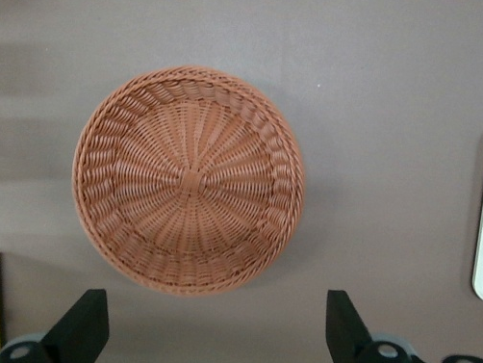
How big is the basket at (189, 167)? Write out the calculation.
True size ≈ 28.9 cm
Opposite edges: (73, 181), (303, 181)
Apparent size = 303 - 73 = 230 px
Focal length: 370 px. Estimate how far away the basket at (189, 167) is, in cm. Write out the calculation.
Depth = focal length × true size / apparent size = 370 × 28.9 / 230 = 46.5 cm
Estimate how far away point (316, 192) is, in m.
0.527
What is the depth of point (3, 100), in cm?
50.7
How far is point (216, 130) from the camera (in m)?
0.500
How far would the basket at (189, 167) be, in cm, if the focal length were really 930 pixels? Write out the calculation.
Depth = focal length × true size / apparent size = 930 × 28.9 / 230 = 116.9 cm
